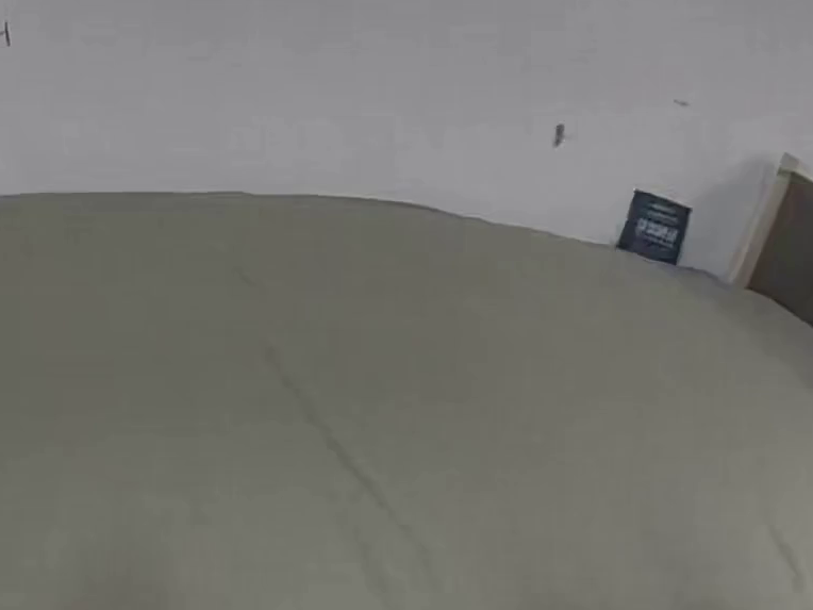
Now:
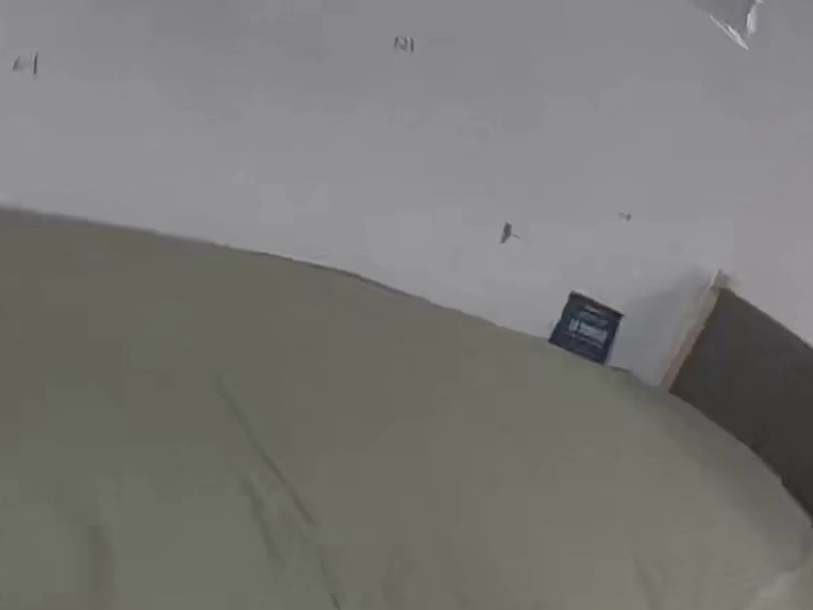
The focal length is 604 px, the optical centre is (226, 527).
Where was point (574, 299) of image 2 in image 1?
[639, 198]
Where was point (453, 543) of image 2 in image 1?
[579, 562]
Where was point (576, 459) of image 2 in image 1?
[682, 404]
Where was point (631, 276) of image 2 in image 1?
[695, 166]
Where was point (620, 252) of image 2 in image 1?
[680, 143]
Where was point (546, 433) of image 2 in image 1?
[646, 376]
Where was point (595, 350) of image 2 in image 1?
[666, 251]
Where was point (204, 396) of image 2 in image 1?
[269, 411]
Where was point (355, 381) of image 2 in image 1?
[435, 350]
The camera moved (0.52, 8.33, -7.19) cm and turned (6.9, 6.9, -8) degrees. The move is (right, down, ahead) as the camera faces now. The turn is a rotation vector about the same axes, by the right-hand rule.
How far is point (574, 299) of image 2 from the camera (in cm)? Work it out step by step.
Match in image 1: (639, 198)
Lens distortion: too large to triangulate
Depth by eye: about 117.5 cm
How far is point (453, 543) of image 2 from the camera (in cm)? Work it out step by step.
Match in image 1: (579, 562)
Lens distortion: too large to triangulate
Depth by eye: about 44.4 cm
